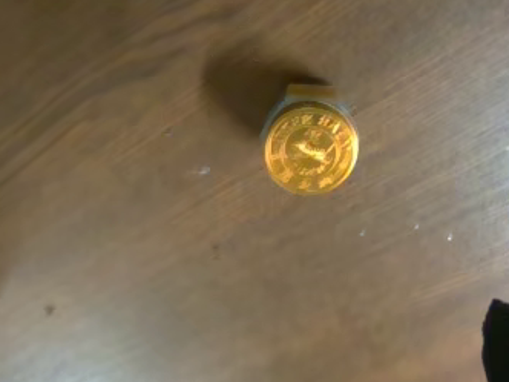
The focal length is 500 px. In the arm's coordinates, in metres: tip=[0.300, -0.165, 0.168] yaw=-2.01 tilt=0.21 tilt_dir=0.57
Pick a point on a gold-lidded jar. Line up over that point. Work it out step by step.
Gold-lidded jar: at (310, 131)
Going straight down, the gripper lands at: (259, 145)
Offset right in the picture: about 0.021 m
Offset up in the picture: about 0.008 m
Picture right, in the arm's axes = (cos(yaw), sin(yaw)) = (cos(-2.01), sin(-2.01)) = (-0.425, -0.905)
Picture up, in the arm's axes = (-sin(yaw), cos(yaw)) = (0.905, -0.425)
Move = offset right * picture right + offset up * picture up = 0.021 * (-0.425, -0.905) + 0.008 * (0.905, -0.425) = (-0.002, -0.022) m
Target = tip + move = (0.300, -0.165) + (-0.002, -0.022) = (0.298, -0.187) m
Distance to move = sqrt((-0.002)^2 + (-0.022)^2) = 0.022 m
Lined up before moving (within 0.02 m)? 0.022 >= 0.02, so no
